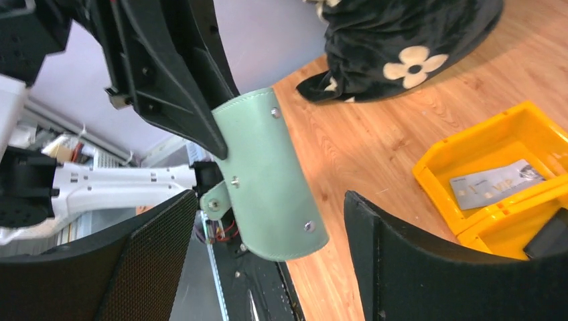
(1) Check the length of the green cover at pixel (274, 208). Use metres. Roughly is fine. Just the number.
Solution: 0.10
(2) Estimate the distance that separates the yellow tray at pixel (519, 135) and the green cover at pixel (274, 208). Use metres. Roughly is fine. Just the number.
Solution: 0.46
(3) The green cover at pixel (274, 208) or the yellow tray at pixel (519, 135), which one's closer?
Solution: green cover
